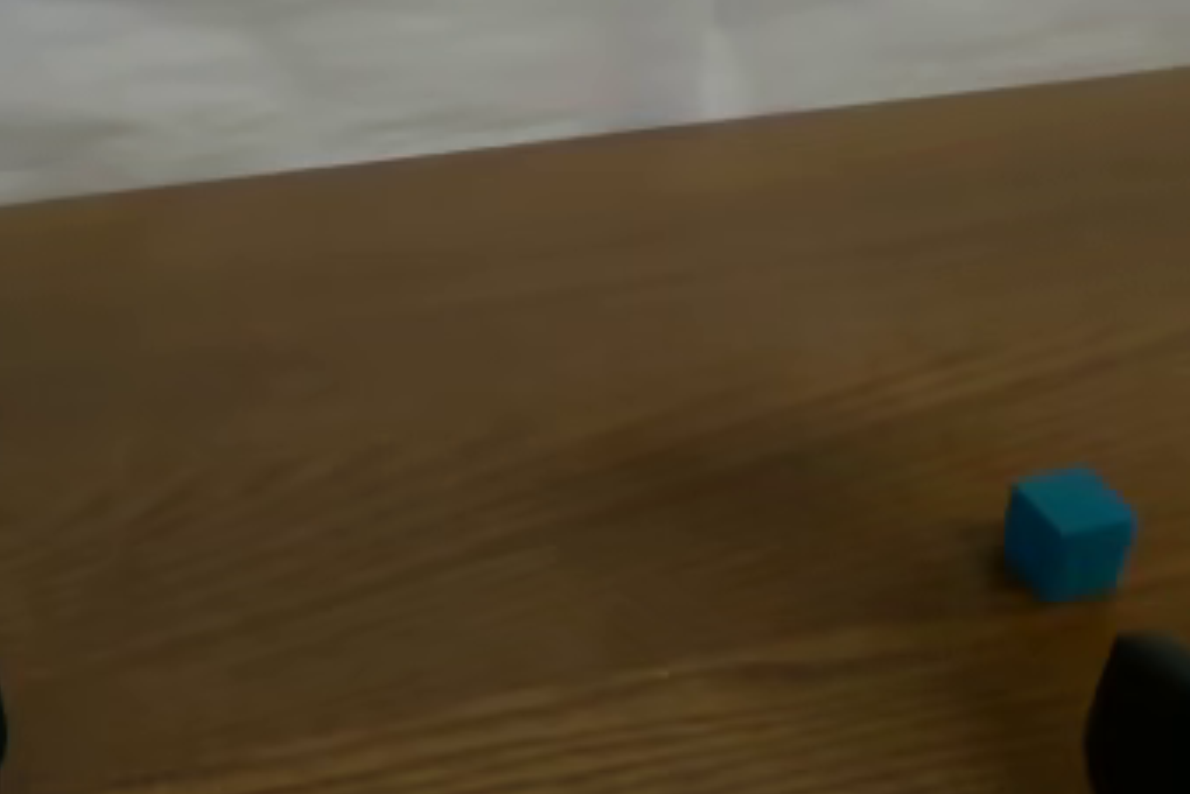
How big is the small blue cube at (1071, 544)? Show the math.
Real size ≈ 3.9 cm
Endpoints: (1071, 470), (1071, 599)
Size in pixels = 599 - 470 = 129 px
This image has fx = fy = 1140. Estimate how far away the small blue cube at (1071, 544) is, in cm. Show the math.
Distance from the camera = focal length · real size / size in pixels = 1140 · 3.9 / 129 = 34.5 cm
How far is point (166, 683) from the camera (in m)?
0.324
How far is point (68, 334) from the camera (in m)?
0.490
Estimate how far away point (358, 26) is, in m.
0.607
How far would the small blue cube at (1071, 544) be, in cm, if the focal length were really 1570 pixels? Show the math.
Distance from the camera = focal length · real size / size in pixels = 1570 · 3.9 / 129 = 47.5 cm
